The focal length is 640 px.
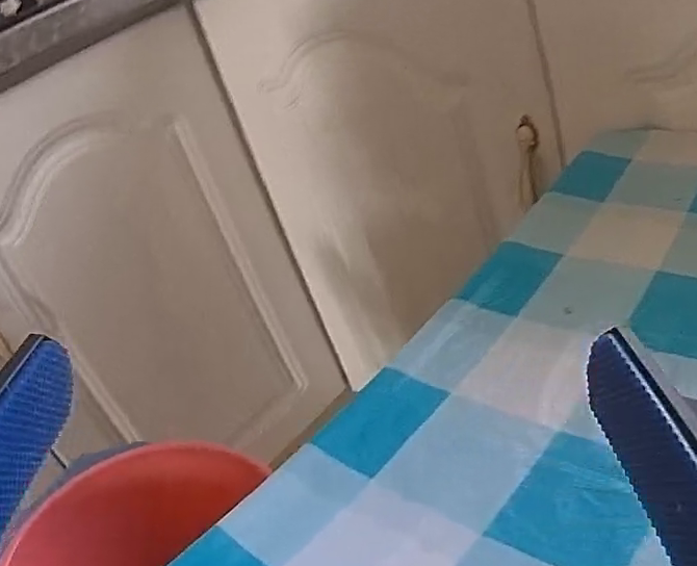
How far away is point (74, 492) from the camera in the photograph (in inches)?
16.01

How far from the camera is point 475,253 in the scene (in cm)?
63.1

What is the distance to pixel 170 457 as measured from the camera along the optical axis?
424 mm

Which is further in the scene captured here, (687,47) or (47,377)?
(687,47)

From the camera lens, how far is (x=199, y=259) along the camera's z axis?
0.768 m

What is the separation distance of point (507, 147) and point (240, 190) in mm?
380

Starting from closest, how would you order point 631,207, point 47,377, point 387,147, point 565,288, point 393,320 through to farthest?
point 47,377
point 565,288
point 631,207
point 387,147
point 393,320

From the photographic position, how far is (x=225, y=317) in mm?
817

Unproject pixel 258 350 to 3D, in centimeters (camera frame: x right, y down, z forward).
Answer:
(-12.1, 9.3, 86.8)

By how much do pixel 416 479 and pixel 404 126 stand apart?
400 mm

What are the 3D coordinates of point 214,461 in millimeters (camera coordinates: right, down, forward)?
(-88, 122, 414)

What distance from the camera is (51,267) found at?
63.1 centimetres

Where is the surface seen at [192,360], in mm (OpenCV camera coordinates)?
(-194, 102, 792)

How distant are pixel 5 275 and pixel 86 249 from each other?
3.87 inches

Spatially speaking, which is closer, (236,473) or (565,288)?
(565,288)

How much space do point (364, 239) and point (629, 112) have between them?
1.219 ft

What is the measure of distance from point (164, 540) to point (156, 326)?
0.336m

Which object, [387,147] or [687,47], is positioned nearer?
[687,47]

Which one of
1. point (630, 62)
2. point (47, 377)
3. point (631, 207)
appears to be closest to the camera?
point (47, 377)

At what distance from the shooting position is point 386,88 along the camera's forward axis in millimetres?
569

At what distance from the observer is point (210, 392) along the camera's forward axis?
0.824m

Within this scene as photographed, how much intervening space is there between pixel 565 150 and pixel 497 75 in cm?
8.2

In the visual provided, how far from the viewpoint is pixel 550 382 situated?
275mm
